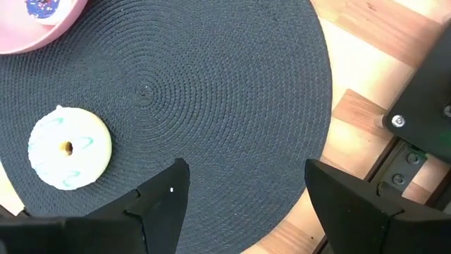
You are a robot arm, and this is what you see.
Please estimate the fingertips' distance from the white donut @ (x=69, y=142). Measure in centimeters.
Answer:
About 21 cm from the white donut @ (x=69, y=142).
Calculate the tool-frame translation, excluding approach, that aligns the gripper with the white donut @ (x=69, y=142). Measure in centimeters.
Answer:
You'd move 17 cm left and 4 cm down.
